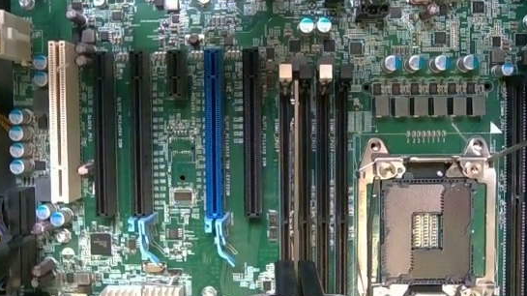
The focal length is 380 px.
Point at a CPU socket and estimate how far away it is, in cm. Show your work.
Position in the image: (426, 228)
Edge pixels: (357, 225), (495, 223)
Size in the image = √((495 - 357)² + (225 - 223)²) = 138 px
True size ≈ 7.7 cm
Depth = focal length × true size / size in the image = 380 × 7.7 / 138 = 21.2 cm
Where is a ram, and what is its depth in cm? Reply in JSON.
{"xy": [296, 180], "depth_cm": 21.0}
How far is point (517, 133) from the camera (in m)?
0.207
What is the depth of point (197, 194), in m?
0.214
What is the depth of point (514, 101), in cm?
20.3
